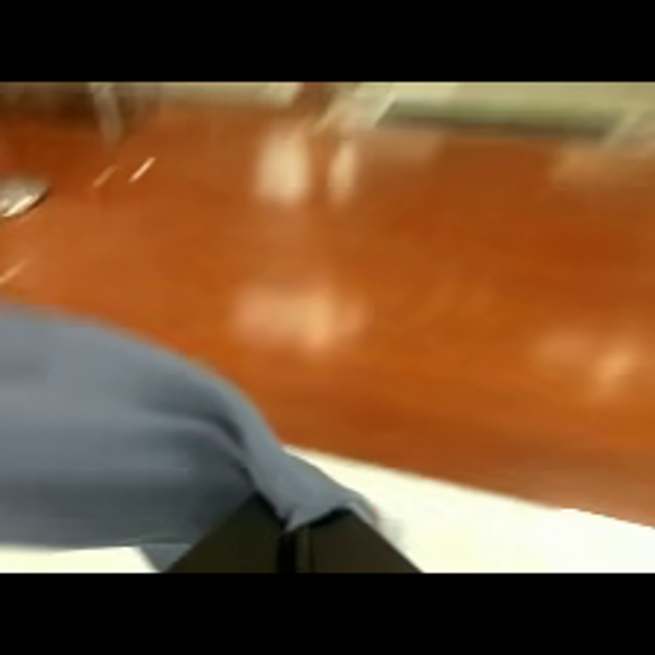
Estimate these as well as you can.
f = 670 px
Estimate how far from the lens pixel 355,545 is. 14.3 centimeters
